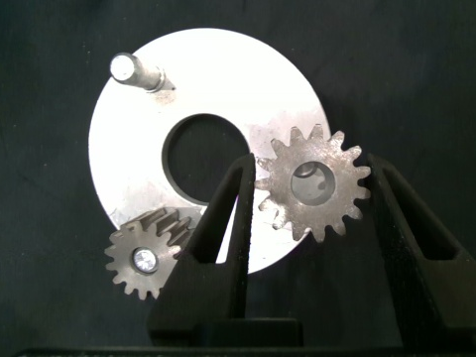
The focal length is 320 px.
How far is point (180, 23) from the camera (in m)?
0.172
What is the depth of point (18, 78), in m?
0.187
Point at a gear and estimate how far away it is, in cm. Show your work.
Pixel: (313, 158)
Edge pixels: (311, 230), (315, 125)
Span in pixels = √((315 - 311)² + (230 - 125)²) = 105 px
True span ≈ 3.6 cm
Distance = focal length · true span / span in pixels = 320 · 3.6 / 105 = 11.0 cm
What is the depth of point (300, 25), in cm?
16.6
